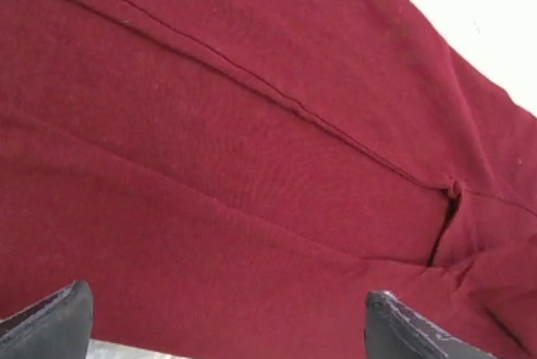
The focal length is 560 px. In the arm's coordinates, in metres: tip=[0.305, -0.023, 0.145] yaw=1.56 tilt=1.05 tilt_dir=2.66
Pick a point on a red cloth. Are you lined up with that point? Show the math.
Red cloth: at (166, 96)
Spot straight below the gripper: (57, 272)
Error right in the picture: about 0.052 m
Error up in the picture: about 0.087 m
Picture right, in the arm's axes = (cos(yaw), sin(yaw)) = (cos(1.56), sin(1.56)) = (0.011, 1.000)
Picture up, in the arm's axes = (-sin(yaw), cos(yaw)) = (-1.000, 0.011)
Move = error right * picture right + error up * picture up = 0.052 * (0.011, 1.000) + 0.087 * (-1.000, 0.011) = (-0.086, 0.053) m
Goal = tip + move = (0.305, -0.023) + (-0.086, 0.053) = (0.219, 0.030) m
Length of the move = sqrt((-0.086)^2 + 0.053^2) = 0.101 m
Lined up (within 0.02 m)? 0.101 >= 0.02, so no
